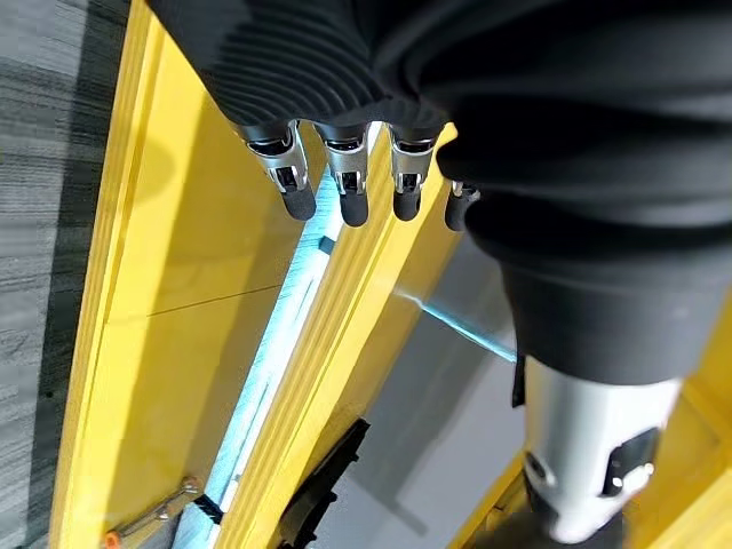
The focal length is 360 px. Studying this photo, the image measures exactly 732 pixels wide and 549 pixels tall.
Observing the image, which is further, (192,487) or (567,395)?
(192,487)

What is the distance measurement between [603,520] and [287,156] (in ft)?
0.47

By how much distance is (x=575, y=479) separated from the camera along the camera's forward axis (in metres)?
0.07

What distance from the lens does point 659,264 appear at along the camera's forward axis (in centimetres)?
4.7

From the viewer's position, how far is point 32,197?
447mm

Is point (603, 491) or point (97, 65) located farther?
point (97, 65)

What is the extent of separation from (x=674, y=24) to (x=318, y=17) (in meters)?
0.05

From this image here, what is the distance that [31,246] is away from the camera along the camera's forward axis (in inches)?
18.45

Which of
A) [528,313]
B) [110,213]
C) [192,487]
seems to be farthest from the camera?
[192,487]

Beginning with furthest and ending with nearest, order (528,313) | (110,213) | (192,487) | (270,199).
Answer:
1. (192,487)
2. (270,199)
3. (110,213)
4. (528,313)

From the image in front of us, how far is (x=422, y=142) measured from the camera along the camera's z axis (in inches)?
5.68

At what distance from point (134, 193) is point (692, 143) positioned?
454mm

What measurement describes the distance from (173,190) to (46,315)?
11.96 inches

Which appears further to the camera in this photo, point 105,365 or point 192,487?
point 192,487

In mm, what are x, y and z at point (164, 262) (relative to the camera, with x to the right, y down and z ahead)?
(-267, -41, 457)

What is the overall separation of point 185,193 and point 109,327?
0.18 m

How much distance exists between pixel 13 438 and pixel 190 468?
0.32 m

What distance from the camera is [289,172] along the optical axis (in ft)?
0.48

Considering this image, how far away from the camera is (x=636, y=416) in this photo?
6.2 cm

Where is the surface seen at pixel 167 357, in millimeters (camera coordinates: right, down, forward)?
(-315, 95, 548)

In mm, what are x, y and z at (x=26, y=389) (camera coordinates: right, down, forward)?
(-533, 145, 548)

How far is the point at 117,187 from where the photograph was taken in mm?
366

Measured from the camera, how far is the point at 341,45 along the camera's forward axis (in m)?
0.07
